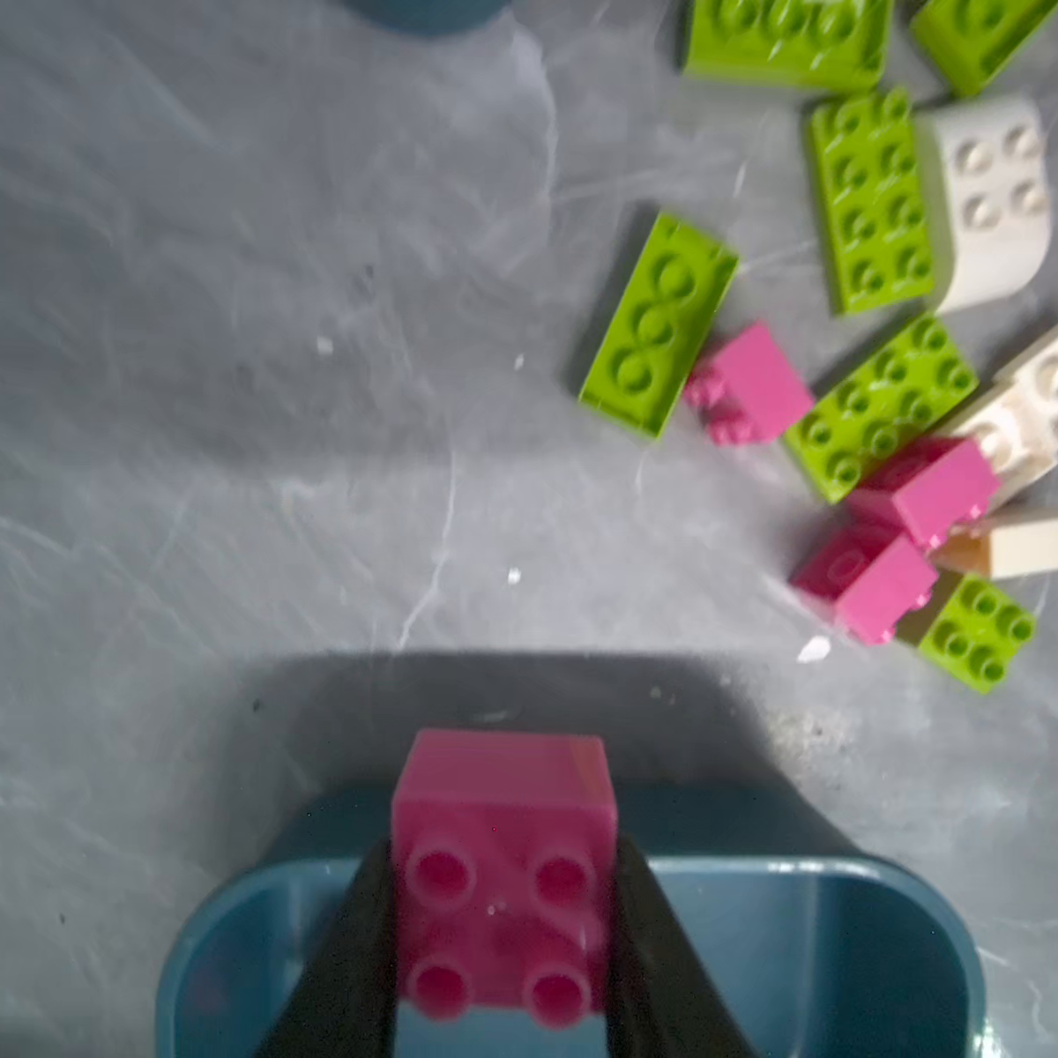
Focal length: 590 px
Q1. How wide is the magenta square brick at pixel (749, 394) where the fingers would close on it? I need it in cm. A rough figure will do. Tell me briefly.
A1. About 3 cm across.

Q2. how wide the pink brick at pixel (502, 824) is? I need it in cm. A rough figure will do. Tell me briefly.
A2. Probably around 3 cm.

